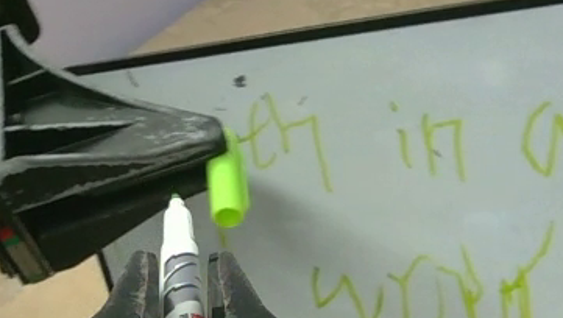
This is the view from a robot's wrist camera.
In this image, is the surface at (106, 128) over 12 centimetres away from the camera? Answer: Yes
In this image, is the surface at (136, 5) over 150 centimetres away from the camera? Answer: No
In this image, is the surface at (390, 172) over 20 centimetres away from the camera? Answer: Yes
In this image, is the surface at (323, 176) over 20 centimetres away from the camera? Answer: Yes
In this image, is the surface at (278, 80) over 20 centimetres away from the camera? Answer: Yes
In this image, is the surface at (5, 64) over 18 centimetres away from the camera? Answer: Yes
